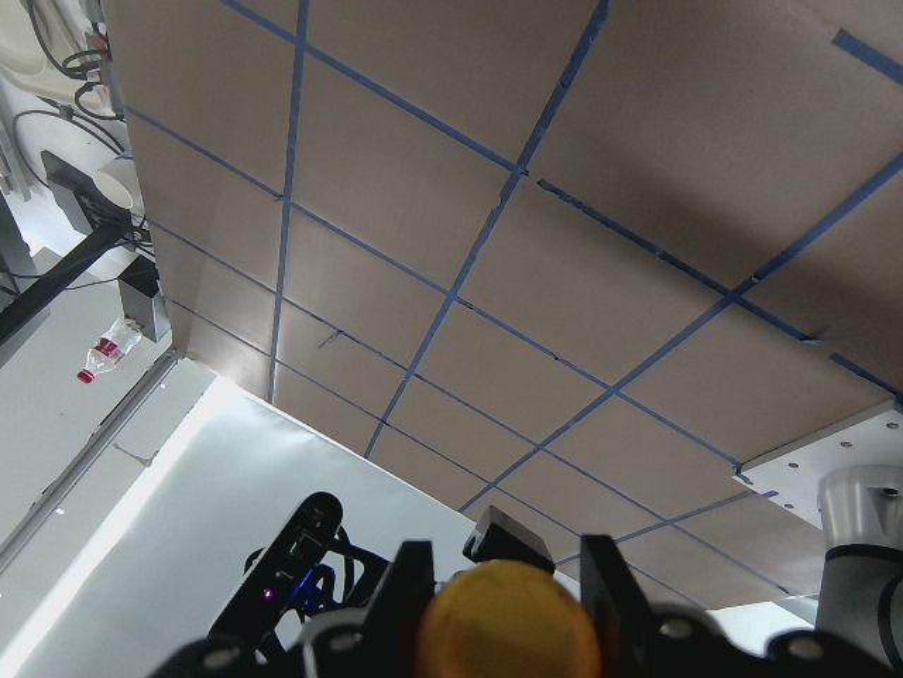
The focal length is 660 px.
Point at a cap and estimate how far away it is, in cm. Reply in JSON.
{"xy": [508, 627], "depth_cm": 12.3}
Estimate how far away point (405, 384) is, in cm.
108.8
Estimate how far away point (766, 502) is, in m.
0.888
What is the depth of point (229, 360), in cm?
135.2
